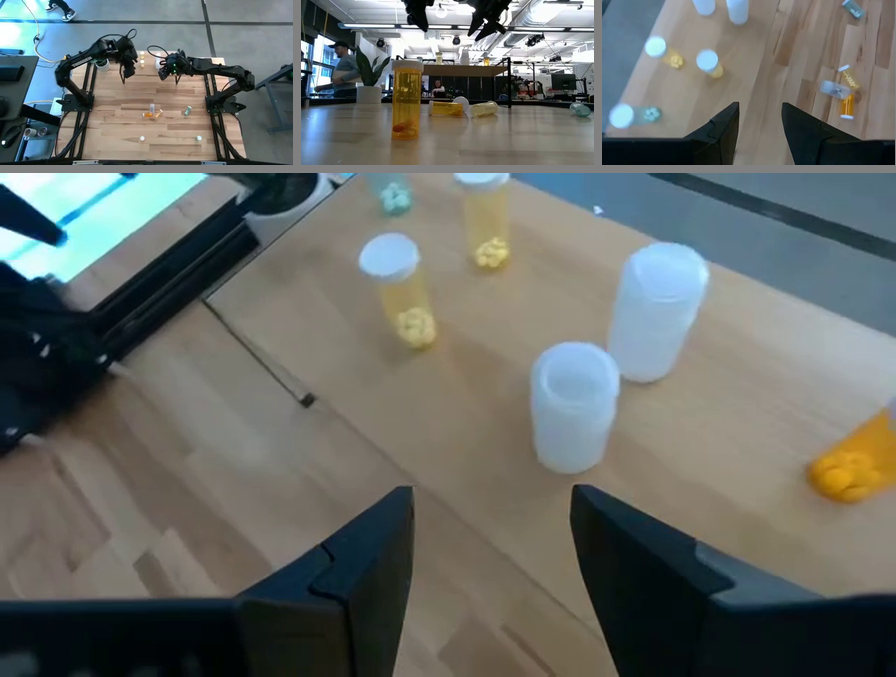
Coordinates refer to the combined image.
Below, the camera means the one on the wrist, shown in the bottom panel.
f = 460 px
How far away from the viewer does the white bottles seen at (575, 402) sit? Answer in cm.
About 16.3 cm
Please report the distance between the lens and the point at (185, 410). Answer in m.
About 0.455 m
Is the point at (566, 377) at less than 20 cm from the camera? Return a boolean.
True
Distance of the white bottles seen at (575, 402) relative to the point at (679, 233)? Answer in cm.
About 166.7 cm
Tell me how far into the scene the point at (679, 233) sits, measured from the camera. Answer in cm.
About 152.5 cm
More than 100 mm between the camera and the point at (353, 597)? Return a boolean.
False
